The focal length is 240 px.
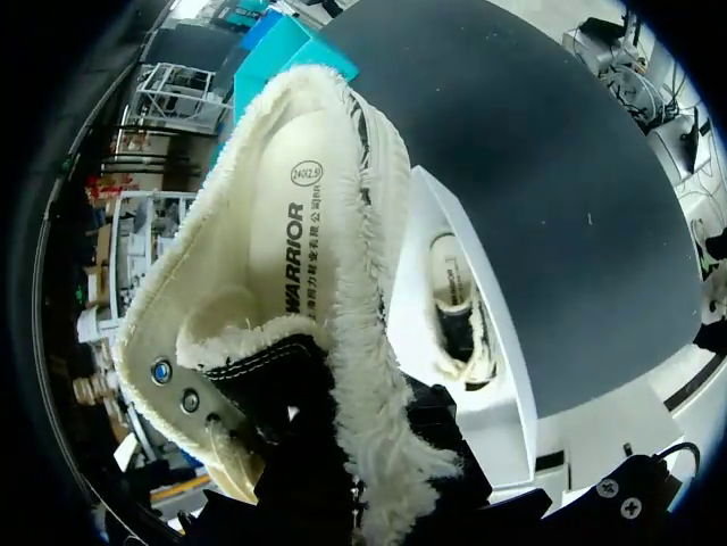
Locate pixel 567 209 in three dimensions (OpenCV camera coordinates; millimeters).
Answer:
(270, -96, 235)

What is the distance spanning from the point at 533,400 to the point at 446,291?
0.227 metres

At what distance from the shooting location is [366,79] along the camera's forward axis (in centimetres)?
39.3

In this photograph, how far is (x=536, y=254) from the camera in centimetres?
27.1

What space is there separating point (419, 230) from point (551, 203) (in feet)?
0.683

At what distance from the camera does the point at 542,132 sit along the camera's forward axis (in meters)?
0.234

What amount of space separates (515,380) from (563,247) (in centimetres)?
19.9

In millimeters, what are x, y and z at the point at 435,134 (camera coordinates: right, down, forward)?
(108, -239, 334)

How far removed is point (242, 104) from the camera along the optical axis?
0.448 m

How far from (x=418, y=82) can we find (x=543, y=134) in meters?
0.247

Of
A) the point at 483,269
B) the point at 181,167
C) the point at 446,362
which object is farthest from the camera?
the point at 181,167

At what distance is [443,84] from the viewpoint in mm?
307

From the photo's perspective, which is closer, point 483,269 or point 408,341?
point 483,269

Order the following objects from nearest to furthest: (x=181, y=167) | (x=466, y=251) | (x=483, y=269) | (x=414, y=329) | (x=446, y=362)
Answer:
(x=466, y=251), (x=483, y=269), (x=446, y=362), (x=414, y=329), (x=181, y=167)

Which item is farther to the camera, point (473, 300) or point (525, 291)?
point (525, 291)

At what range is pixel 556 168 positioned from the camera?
0.771ft

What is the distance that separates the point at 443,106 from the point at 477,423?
0.540 metres

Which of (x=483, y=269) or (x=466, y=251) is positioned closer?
(x=466, y=251)

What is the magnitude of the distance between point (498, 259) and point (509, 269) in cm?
2.1

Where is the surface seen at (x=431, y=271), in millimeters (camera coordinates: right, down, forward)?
(85, -12, 328)

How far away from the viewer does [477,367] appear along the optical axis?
0.251m

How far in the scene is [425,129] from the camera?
1.123 ft

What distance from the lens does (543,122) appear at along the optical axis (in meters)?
0.228
